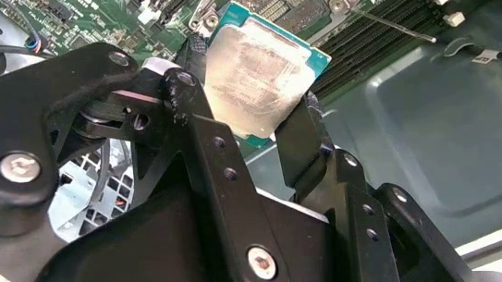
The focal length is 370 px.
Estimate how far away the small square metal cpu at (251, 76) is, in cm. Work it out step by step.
True span ~ 4.2 cm
Opposite edges: (207, 50), (297, 103)
Span in the image = sqrt((297 - 207)**2 + (103 - 50)**2) = 104 px
Depth = focal length * true span / span in the image = 370 * 4.2 / 104 = 14.9 cm
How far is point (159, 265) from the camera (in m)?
0.061
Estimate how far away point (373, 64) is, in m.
0.271
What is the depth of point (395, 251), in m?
0.101
